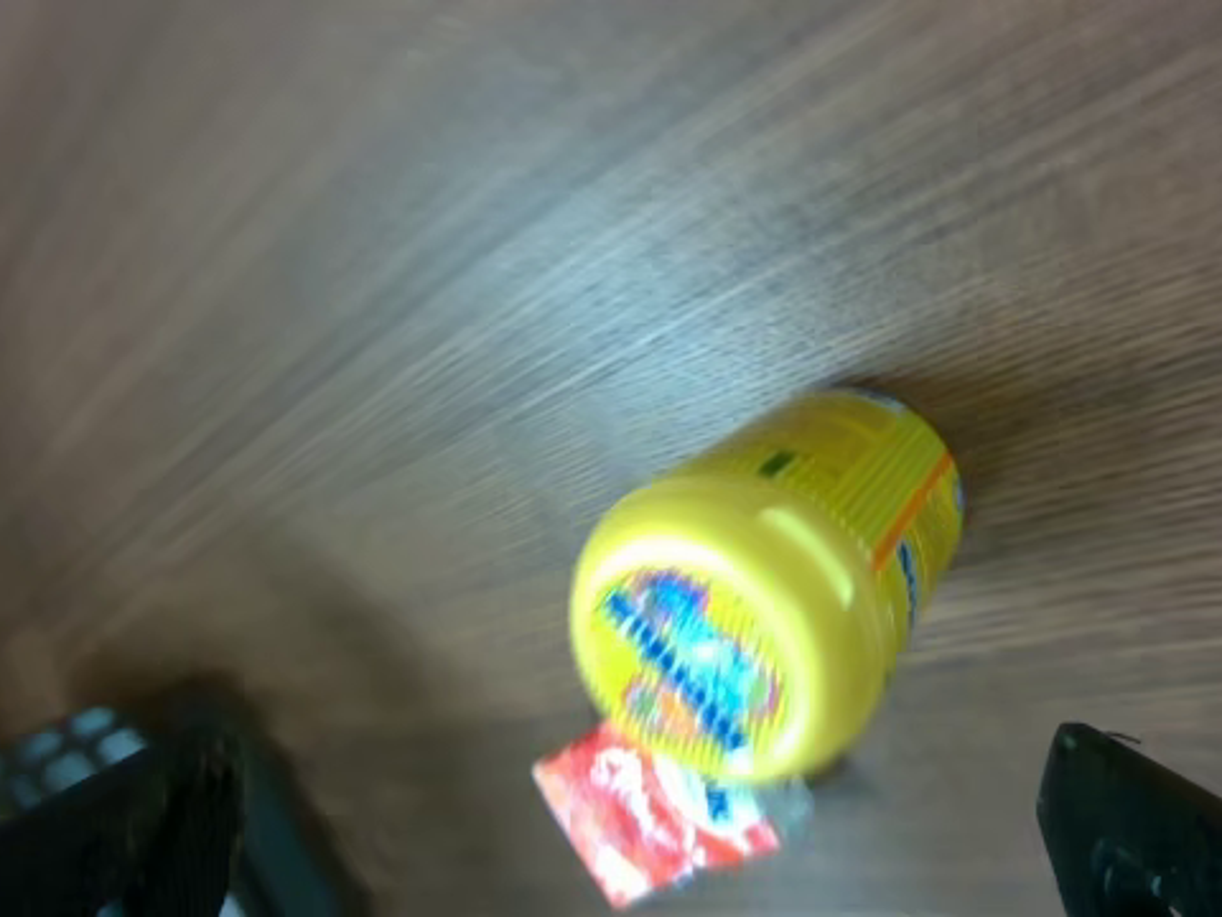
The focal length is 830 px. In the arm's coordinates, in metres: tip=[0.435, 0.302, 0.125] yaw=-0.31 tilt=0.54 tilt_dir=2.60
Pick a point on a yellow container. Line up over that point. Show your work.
Yellow container: pixel (762, 564)
Where the gripper would land: (769, 620)
Gap right in the image ≈ -0.002 m
Gap up in the image ≈ 0.008 m
Image right, in the arm's axes = (cos(yaw), sin(yaw)) = (cos(-0.31), sin(-0.31)) = (0.952, -0.305)
Image up, in the arm's axes = (-sin(yaw), cos(yaw)) = (0.305, 0.952)
Move = gap right × image right + gap up × image up = -0.002 × (0.952, -0.305) + 0.008 × (0.305, 0.952) = (0.001, 0.008) m
New position = tip + move = (0.435, 0.302) + (0.001, 0.008) = (0.436, 0.310) m
Distance to move = √(0.001² + 0.008²) = 0.008 m
Lined up to begin with (within 0.02 m)? 0.008 < 0.02, so yes
